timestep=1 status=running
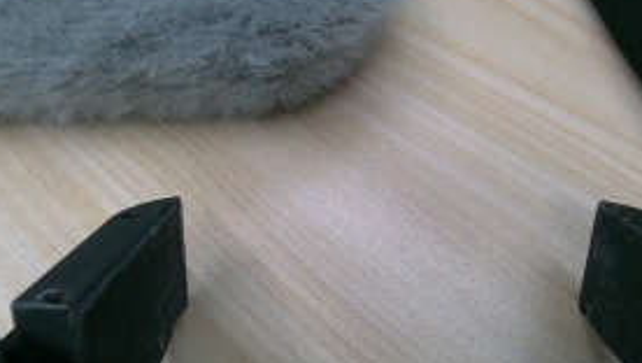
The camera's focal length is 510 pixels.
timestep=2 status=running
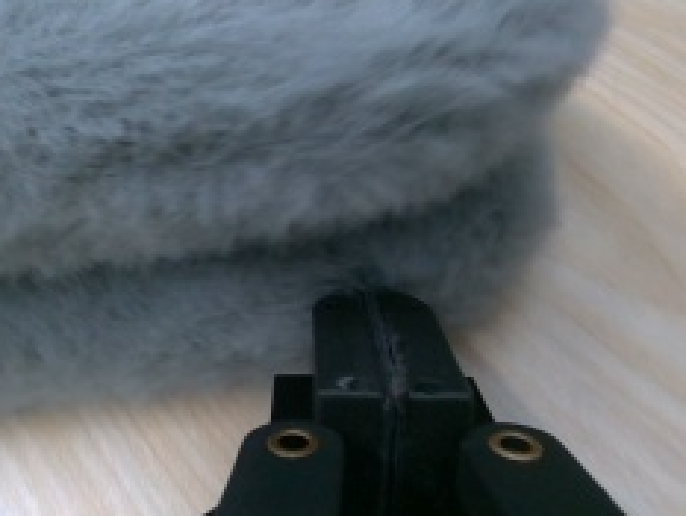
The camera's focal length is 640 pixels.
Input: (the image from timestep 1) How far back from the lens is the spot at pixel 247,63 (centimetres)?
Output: 11.3 centimetres
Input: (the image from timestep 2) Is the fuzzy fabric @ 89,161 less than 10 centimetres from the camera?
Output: Yes
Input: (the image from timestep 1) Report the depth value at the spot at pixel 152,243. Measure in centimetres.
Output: 7.5 centimetres
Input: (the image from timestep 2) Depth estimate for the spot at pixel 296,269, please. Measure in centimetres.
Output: 9.3 centimetres
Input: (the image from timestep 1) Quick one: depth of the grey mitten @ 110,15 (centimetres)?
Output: 11.1 centimetres
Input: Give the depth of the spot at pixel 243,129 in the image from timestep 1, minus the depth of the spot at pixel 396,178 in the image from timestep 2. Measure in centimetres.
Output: 4.4 centimetres
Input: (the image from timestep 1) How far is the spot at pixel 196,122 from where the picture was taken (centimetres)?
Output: 12.6 centimetres
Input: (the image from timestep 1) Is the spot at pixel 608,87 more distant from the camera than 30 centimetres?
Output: No
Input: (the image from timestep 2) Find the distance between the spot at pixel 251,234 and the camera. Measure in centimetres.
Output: 8.4 centimetres
